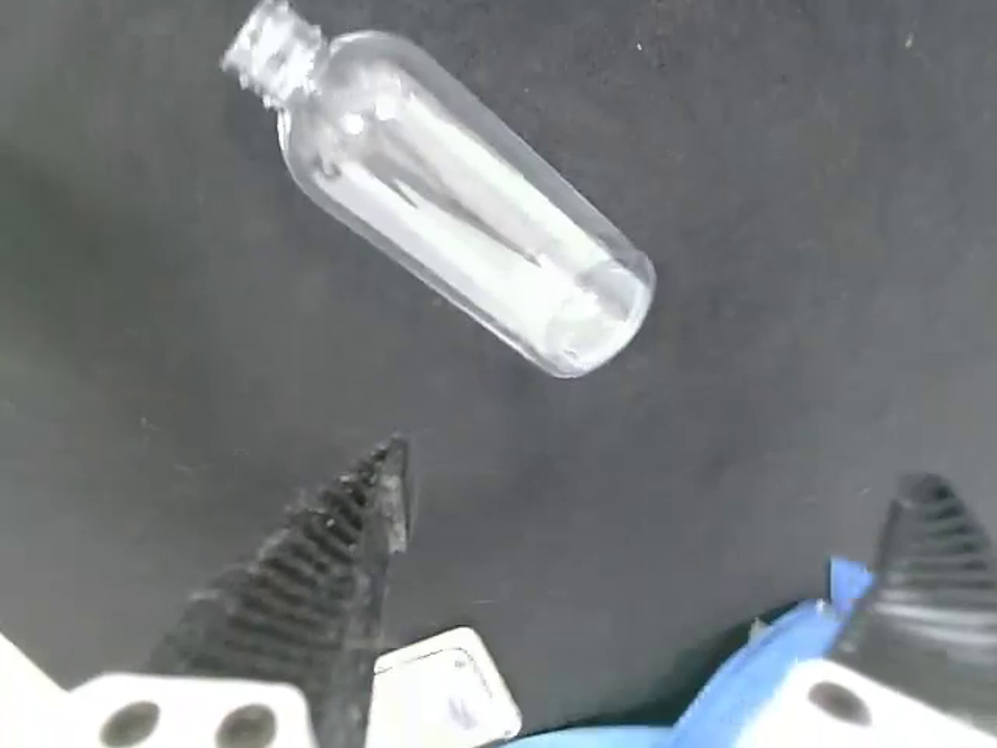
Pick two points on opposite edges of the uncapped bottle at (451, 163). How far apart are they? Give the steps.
Real size: about 4.9 cm
Endpoints: (377, 248), (494, 116)
Size in pixels = sqrt((494 - 377)^2 + (248 - 116)^2) = 176 px
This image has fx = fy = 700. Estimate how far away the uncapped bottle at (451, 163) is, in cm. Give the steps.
Depth = focal length * real size / size in pixels = 700 * 4.9 / 176 = 19.5 cm
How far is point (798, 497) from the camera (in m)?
0.305
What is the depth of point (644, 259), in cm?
22.6
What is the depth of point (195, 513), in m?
0.239
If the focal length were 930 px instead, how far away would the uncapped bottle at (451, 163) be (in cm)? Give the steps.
Depth = focal length * real size / size in pixels = 930 * 4.9 / 176 = 25.9 cm
